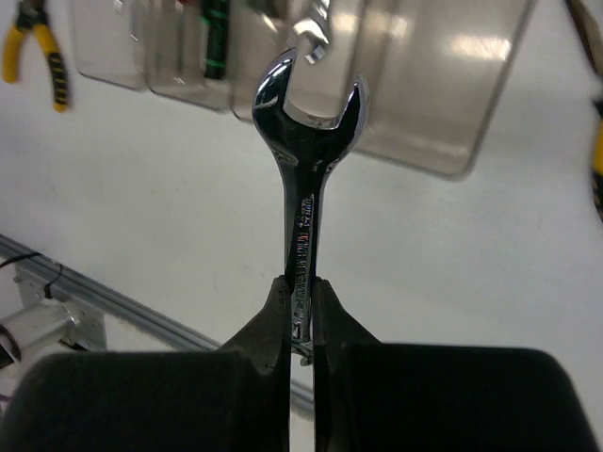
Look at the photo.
Distance of the held wrench at (303,179) from the lens?
A: 12.0cm B: 22.7cm
Answer: A
I'd like the distance from the camera to the spot at (482,104).
A: 11.2cm B: 5.3cm C: 23.6cm
Answer: C
Looking at this photo, would you say the spot at (306,276) is nearer to the camera than the spot at (236,266)?
A: Yes B: No
Answer: A
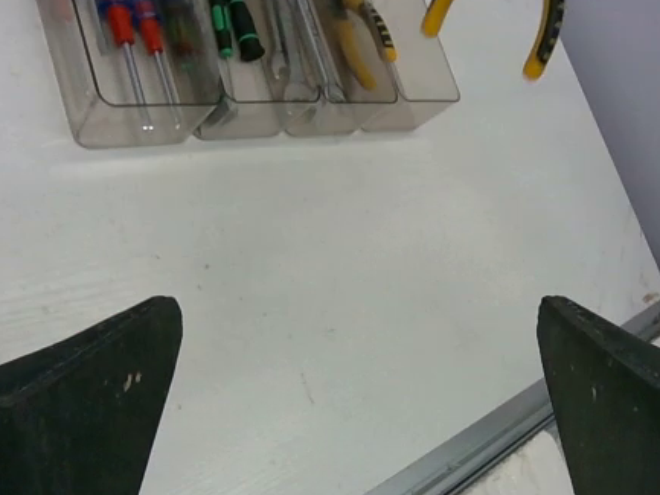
Distance of the metal rail at (468,469) from the lens?
A: 47.1cm B: 101.6cm C: 21.8cm D: 219.1cm
Answer: A
I'd like the distance from the camera to the spot at (637,206).
A: 139.9cm B: 26.0cm C: 45.5cm D: 79.8cm
Answer: D
Looking at this photo, would you say the spot at (346,3) is nearer to the camera than the spot at (240,348)?
A: Yes B: No
Answer: B
